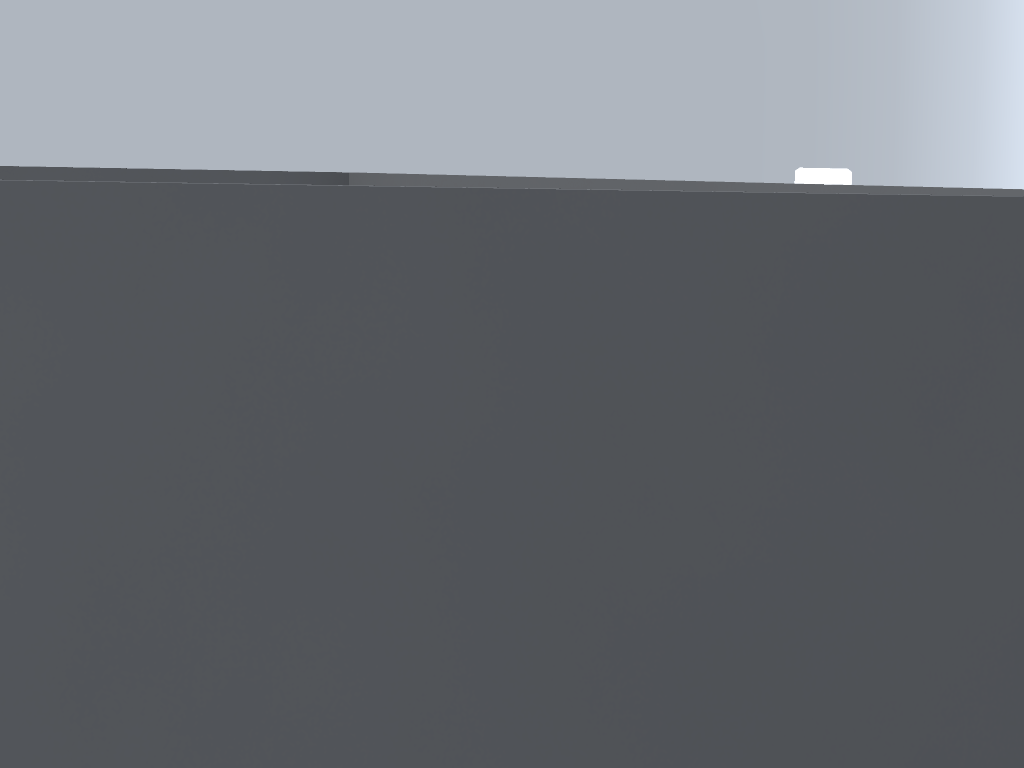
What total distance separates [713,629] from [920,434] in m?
0.049

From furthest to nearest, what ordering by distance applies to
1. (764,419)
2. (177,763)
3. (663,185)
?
(663,185) → (764,419) → (177,763)

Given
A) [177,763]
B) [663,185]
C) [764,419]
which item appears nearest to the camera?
[177,763]

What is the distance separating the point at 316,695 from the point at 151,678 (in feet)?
0.087

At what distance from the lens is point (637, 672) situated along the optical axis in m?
0.489

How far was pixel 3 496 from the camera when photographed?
43.2cm

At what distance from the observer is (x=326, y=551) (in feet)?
1.506

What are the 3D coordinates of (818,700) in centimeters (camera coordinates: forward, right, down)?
(50.8, 4.8, 5.0)

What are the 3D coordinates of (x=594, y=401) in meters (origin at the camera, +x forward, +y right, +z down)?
(0.481, 0.012, 0.003)

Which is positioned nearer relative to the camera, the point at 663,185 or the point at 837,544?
the point at 837,544

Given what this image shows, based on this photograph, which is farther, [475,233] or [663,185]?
[663,185]

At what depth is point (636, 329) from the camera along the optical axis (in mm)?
485

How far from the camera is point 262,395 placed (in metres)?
0.452

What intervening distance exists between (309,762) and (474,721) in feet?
0.091

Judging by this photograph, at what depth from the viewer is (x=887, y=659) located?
515mm

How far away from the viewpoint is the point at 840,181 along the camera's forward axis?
3.909 metres

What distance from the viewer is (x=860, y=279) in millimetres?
506

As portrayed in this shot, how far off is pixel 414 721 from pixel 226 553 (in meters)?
0.041

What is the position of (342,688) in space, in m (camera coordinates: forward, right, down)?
(0.462, -0.024, 0.044)

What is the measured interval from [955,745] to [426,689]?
4.00 inches

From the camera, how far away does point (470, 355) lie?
46.9 cm

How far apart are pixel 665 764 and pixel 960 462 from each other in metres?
0.072

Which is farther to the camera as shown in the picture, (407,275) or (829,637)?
(829,637)
